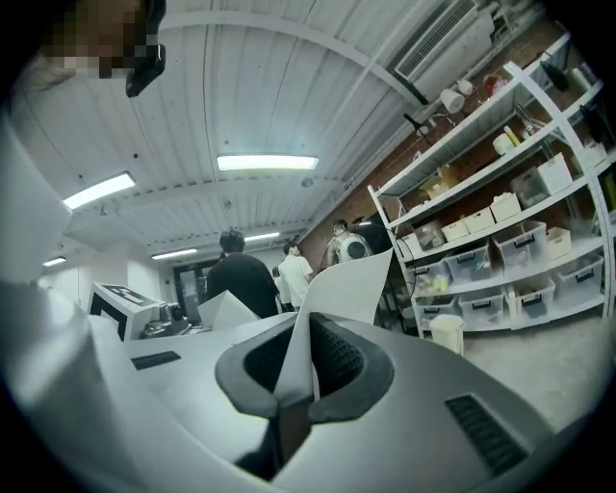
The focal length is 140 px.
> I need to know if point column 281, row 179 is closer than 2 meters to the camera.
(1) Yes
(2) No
2
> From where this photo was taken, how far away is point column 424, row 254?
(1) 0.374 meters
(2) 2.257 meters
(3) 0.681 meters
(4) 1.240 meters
4
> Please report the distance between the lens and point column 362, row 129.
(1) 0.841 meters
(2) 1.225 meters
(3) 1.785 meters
3
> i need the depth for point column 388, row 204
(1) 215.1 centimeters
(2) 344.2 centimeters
1
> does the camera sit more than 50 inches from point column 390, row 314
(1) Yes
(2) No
1
